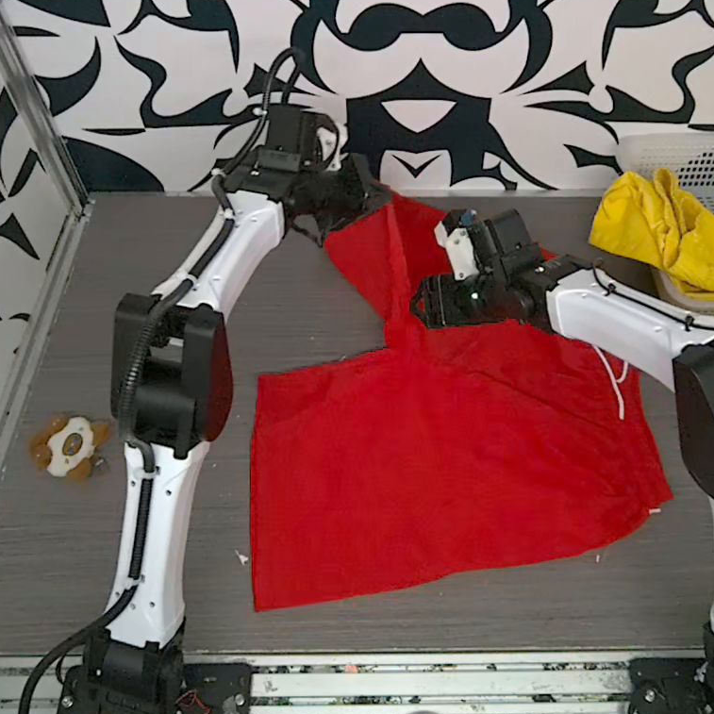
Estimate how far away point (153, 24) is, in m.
1.039
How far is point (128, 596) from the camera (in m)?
0.639
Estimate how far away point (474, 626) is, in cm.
80.5
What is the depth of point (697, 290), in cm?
98.0
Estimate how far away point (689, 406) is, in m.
0.554
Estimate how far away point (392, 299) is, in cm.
99.5
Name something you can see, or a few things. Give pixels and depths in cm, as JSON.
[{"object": "brown white paw toy", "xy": [71, 447], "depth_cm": 90.5}]
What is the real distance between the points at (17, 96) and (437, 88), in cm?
64.9
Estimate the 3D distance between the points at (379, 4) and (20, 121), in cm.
59.2
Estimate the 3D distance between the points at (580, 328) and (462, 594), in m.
0.360
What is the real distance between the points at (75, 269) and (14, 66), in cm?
32.1
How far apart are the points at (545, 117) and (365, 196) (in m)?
0.434
